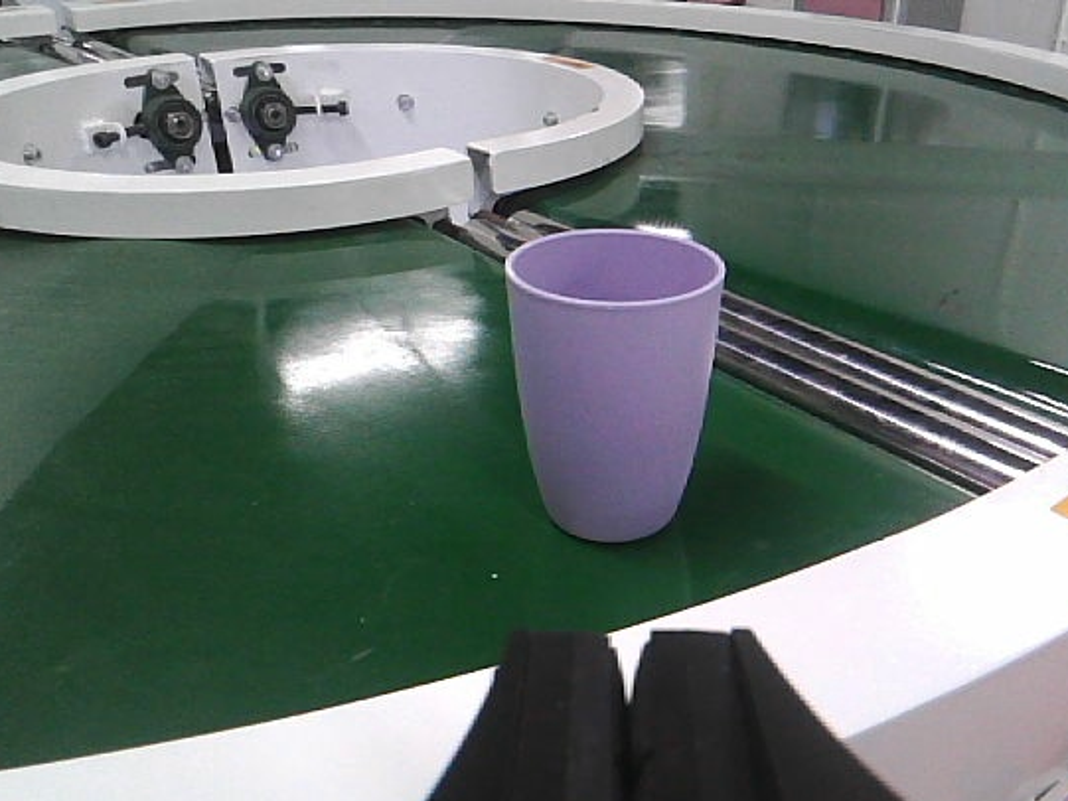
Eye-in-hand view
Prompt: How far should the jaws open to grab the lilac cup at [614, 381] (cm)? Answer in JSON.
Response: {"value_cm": 6.8}

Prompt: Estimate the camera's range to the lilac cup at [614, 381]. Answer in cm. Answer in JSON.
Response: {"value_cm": 32.5}

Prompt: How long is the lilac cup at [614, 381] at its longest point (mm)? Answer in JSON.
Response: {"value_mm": 120}

